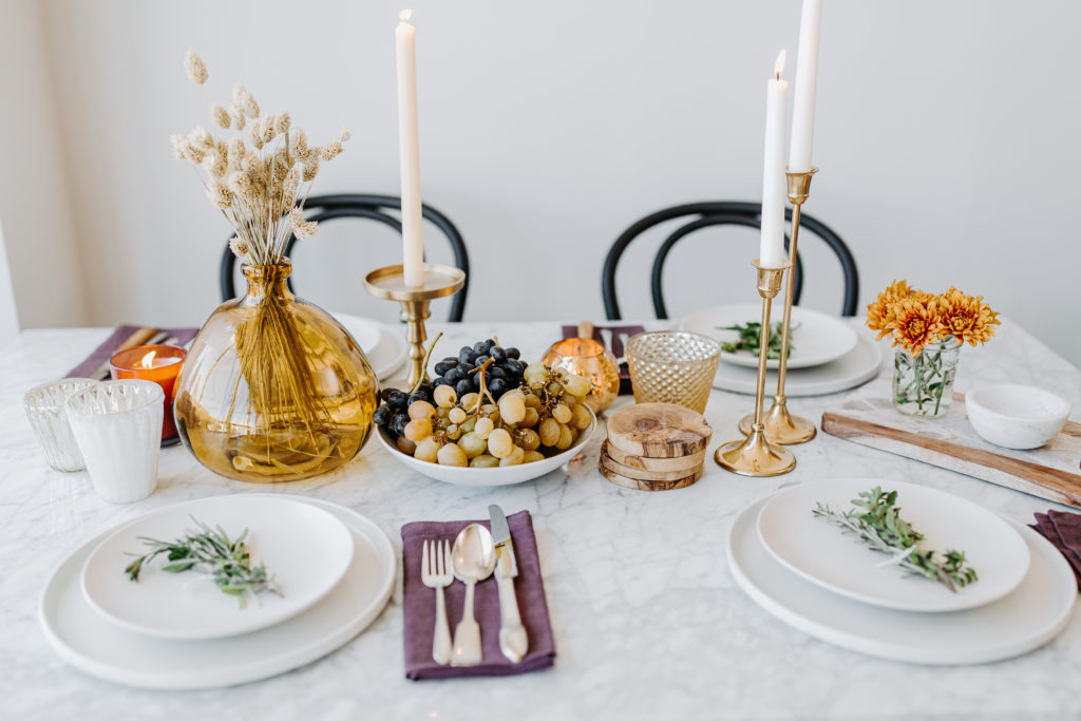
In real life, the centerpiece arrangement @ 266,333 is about 0.4 m long.
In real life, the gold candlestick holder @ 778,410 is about 0.3 m long.
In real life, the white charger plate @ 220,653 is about 0.3 m long.
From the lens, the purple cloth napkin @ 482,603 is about 1.1 m away.
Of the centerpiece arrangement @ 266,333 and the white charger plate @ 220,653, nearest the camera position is the white charger plate.
